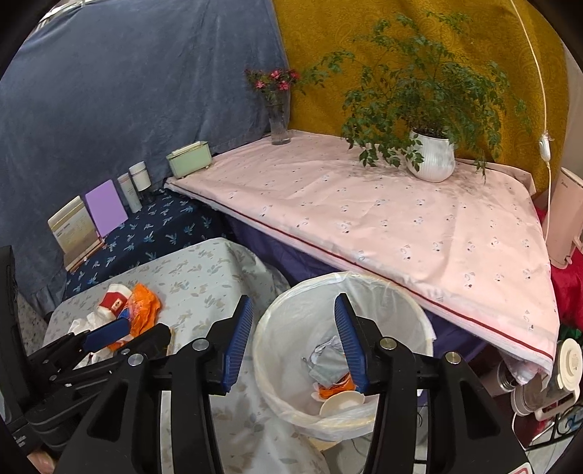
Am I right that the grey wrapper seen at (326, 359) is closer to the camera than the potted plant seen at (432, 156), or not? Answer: Yes.
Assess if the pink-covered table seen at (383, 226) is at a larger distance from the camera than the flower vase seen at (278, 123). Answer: No.
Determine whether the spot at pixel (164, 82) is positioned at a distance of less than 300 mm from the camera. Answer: No.
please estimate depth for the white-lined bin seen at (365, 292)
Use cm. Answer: 36.4
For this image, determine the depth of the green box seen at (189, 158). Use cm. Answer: 85.4
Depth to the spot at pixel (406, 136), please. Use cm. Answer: 53.6
